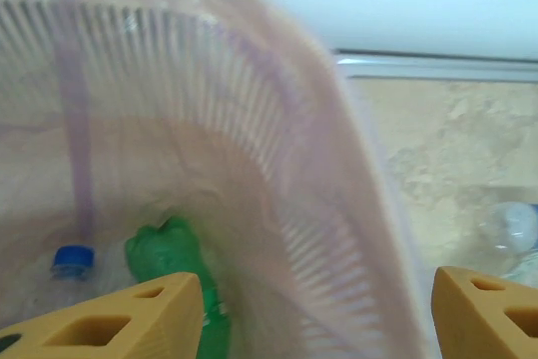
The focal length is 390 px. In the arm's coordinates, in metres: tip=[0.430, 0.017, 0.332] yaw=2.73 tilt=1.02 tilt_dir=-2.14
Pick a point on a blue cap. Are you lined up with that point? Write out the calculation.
Blue cap: pixel (73, 260)
Where the gripper would land if it went straight down: (231, 350)
Gap right in the picture ≈ -0.142 m
Gap up in the picture ≈ 0.065 m
Picture right, in the arm's axes = (cos(yaw), sin(yaw)) = (cos(2.73), sin(2.73)) = (-0.916, 0.400)
Picture up, in the arm's axes = (-sin(yaw), cos(yaw)) = (-0.400, -0.916)
Move = gap right × picture right + gap up × picture up = -0.142 × (-0.916, 0.400) + 0.065 × (-0.400, -0.916) = (0.104, -0.116) m
New position = tip + move = (0.430, 0.017) + (0.104, -0.116) = (0.534, -0.099) m
Length of the move = √(0.104² + (-0.116)²) = 0.156 m
Lined up (within 0.02 m)? 0.156 ≥ 0.02, so no
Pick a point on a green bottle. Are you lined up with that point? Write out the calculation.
Green bottle: pixel (167, 250)
Where the gripper would land if it went straight down: (231, 350)
Gap right in the picture ≈ -0.065 m
Gap up in the picture ≈ 0.075 m
Picture right, in the arm's axes = (cos(yaw), sin(yaw)) = (cos(2.73), sin(2.73)) = (-0.916, 0.400)
Picture up, in the arm's axes = (-sin(yaw), cos(yaw)) = (-0.400, -0.916)
Move = gap right × picture right + gap up × picture up = -0.065 × (-0.916, 0.400) + 0.075 × (-0.400, -0.916) = (0.030, -0.095) m
New position = tip + move = (0.430, 0.017) + (0.030, -0.095) = (0.460, -0.078) m
Length of the move = √(0.030² + (-0.095)²) = 0.100 m
Lined up (within 0.02 m)? 0.100 ≥ 0.02, so no
